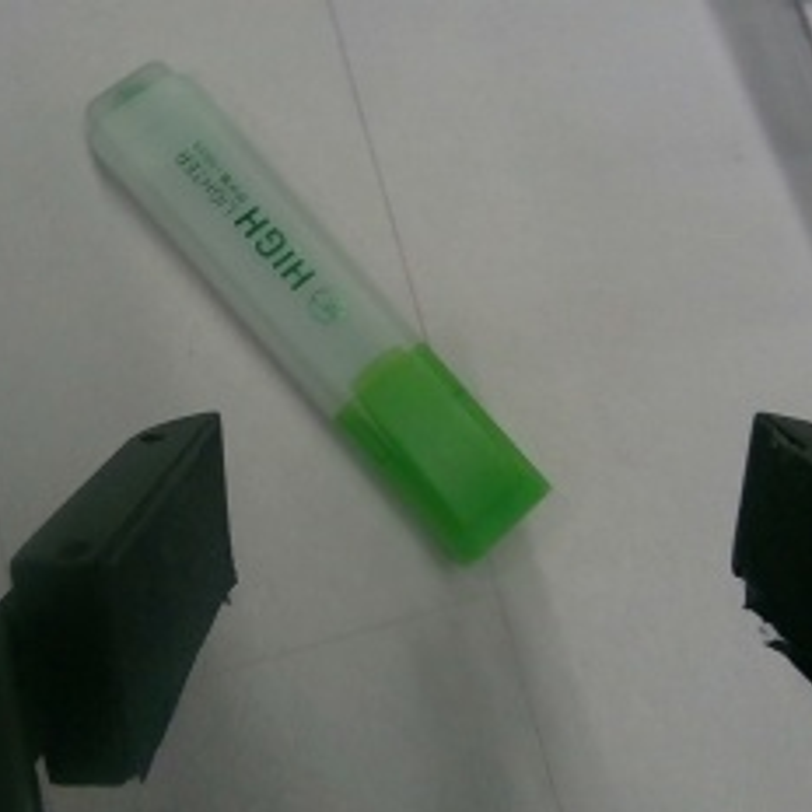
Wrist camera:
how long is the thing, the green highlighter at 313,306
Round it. Estimated 12 centimeters.
